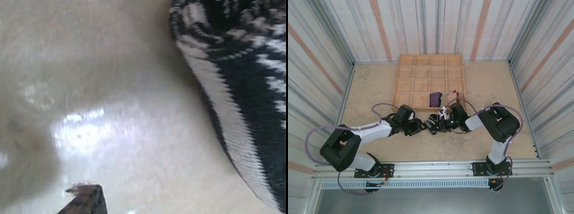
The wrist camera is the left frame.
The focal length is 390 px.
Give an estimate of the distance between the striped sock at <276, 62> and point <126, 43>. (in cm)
approximately 4.1 centimetres
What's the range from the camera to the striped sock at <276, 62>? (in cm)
approximately 9.3 centimetres
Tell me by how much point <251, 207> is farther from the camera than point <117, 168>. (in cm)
approximately 4.8 centimetres
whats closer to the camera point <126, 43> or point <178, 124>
point <126, 43>
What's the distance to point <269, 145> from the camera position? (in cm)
approximately 11.3 centimetres
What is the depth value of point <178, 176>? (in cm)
approximately 13.6 centimetres
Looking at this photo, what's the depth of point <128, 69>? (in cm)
approximately 11.1 centimetres
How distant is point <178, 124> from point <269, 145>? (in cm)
approximately 3.1 centimetres
